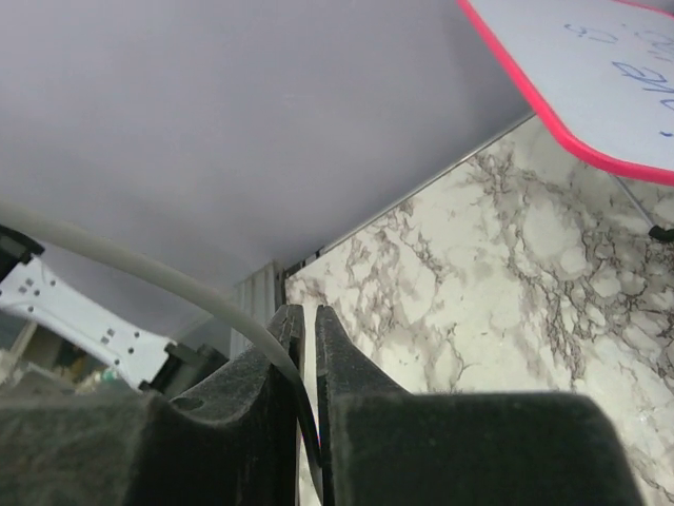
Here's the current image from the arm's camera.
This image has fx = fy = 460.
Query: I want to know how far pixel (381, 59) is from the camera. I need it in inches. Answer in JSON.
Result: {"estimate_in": 24.0}
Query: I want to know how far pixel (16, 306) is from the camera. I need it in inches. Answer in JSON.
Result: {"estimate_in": 17.8}
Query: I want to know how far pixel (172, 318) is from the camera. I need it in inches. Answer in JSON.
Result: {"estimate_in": 32.8}
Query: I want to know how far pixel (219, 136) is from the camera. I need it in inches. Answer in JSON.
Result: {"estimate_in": 25.4}
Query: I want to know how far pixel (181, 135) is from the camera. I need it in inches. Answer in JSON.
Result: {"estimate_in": 25.0}
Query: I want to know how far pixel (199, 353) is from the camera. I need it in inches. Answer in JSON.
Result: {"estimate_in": 19.7}
